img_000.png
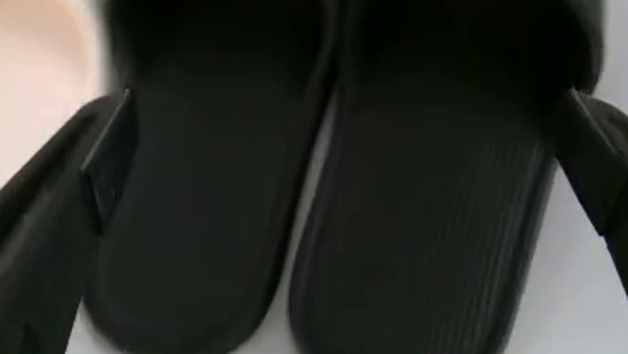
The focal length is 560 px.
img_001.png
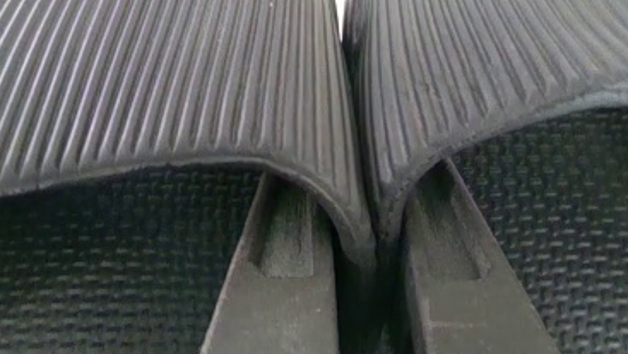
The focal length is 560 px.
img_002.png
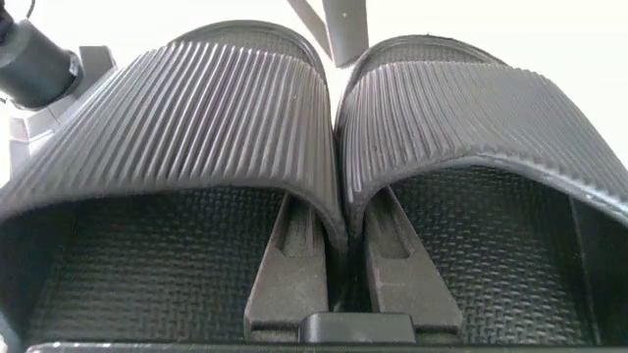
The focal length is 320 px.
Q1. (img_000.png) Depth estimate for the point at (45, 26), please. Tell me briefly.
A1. 325mm from the camera.

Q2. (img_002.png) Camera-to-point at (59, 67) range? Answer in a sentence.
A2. It's 355mm away.

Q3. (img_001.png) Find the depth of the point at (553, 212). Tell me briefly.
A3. 117mm.

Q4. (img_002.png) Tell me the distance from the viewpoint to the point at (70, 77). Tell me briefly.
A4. 367mm from the camera.

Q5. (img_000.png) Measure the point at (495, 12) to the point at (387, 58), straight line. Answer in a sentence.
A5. My estimate is 56mm.

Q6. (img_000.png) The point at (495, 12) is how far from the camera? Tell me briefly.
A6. Looks like 265mm.

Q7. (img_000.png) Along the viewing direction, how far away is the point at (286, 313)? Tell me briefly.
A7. Close to 264mm.

